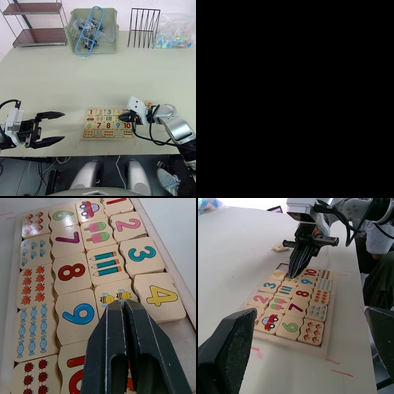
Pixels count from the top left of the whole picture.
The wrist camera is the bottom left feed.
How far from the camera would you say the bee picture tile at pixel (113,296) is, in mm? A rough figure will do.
110

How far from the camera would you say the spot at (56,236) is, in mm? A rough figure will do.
147

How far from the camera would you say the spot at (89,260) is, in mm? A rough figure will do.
127

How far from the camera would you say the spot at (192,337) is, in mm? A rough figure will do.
92

